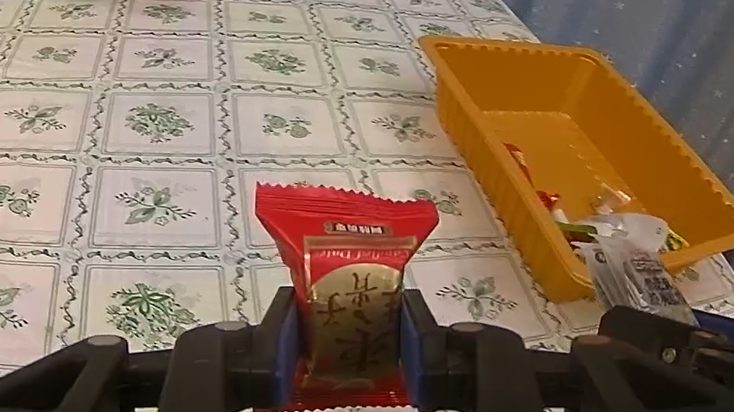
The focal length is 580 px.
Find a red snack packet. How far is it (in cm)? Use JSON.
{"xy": [344, 245], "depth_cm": 13.9}
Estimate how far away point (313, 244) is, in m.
0.139
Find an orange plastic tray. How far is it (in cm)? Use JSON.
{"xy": [577, 119], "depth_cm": 55.3}
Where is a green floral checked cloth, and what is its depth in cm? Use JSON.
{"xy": [8, 171], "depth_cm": 34.9}
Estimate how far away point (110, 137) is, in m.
0.399
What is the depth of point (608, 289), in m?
0.198
